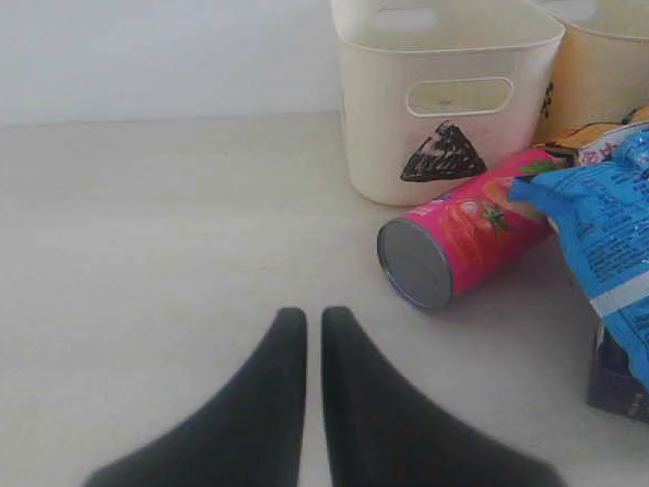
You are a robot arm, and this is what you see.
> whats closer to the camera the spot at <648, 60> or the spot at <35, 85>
That's the spot at <648, 60>.
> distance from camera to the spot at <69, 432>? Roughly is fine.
I'd say 32 centimetres.
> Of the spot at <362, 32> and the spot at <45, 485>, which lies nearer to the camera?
the spot at <45, 485>
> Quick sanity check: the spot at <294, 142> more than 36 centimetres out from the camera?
yes
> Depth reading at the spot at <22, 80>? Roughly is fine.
Roughly 63 centimetres from the viewpoint.
